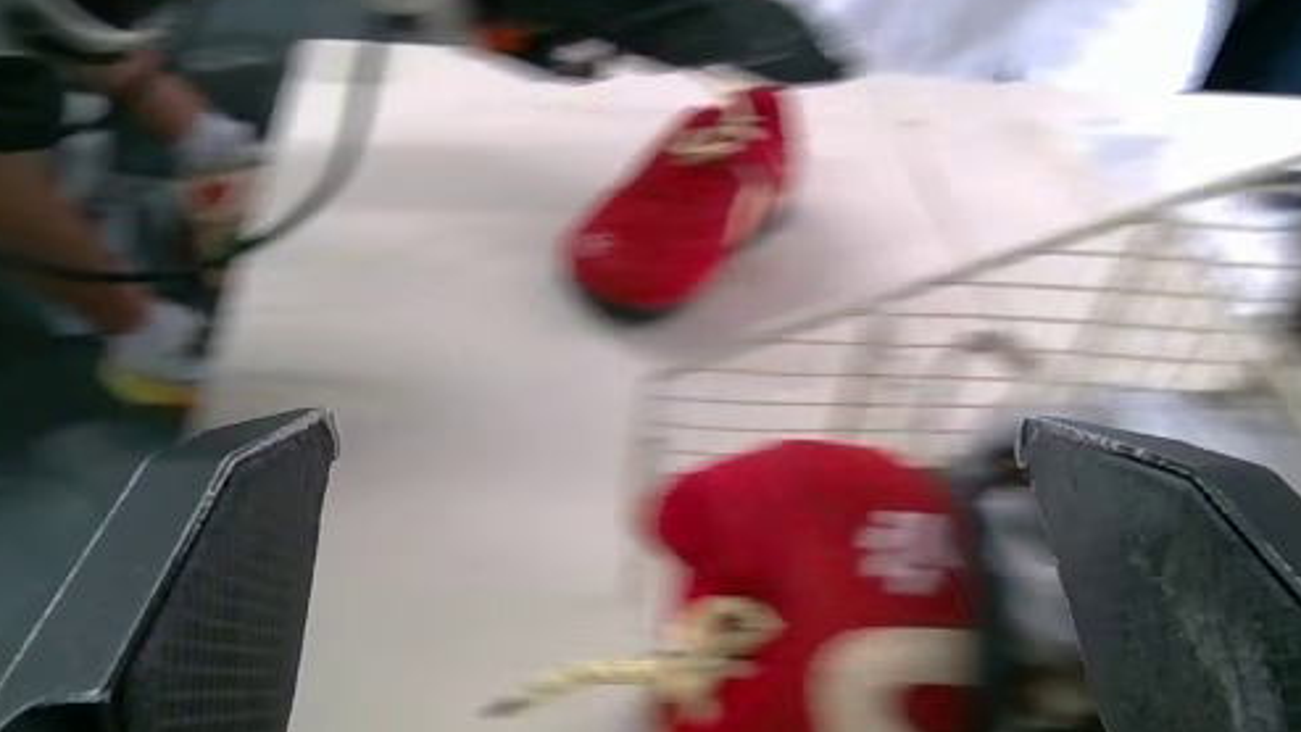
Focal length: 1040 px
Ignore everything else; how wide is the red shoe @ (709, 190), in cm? 6.0 cm
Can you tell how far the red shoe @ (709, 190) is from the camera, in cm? 49.9 cm
